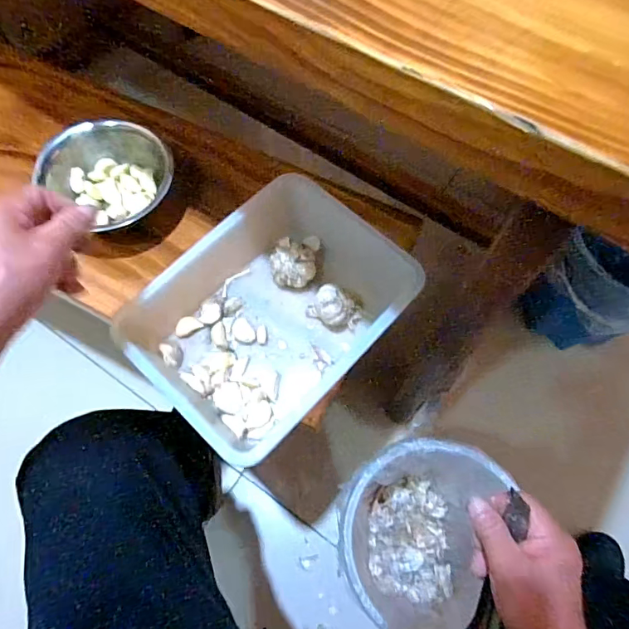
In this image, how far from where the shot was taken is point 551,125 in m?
0.209

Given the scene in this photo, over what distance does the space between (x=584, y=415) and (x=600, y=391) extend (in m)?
0.074

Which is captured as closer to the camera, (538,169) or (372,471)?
(538,169)

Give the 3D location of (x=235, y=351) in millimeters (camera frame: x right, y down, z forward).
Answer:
(-88, 41, 515)

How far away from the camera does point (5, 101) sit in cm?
68.2

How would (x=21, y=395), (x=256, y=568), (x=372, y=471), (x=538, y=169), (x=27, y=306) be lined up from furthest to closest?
(x=21, y=395) > (x=256, y=568) > (x=372, y=471) > (x=27, y=306) > (x=538, y=169)

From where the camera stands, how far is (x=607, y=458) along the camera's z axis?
37.88 inches

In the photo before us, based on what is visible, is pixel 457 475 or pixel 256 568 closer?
pixel 457 475

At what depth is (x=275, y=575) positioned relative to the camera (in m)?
0.796

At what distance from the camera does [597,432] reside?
96.1cm

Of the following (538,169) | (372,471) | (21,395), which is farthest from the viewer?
(21,395)

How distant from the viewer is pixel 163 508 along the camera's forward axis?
1.512ft

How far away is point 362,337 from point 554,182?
0.955 feet

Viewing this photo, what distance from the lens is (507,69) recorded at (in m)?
0.224

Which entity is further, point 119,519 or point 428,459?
point 428,459

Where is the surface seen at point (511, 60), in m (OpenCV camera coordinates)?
(0.095, -0.122, 0.225)

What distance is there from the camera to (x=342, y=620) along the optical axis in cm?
76.6

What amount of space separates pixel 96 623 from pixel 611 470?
979 millimetres

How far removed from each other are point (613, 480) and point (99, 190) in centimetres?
108.7

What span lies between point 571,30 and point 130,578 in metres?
0.522

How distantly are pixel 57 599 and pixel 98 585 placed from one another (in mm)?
32

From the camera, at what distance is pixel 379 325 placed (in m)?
0.476

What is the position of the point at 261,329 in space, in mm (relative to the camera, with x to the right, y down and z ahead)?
(-59, 17, 519)
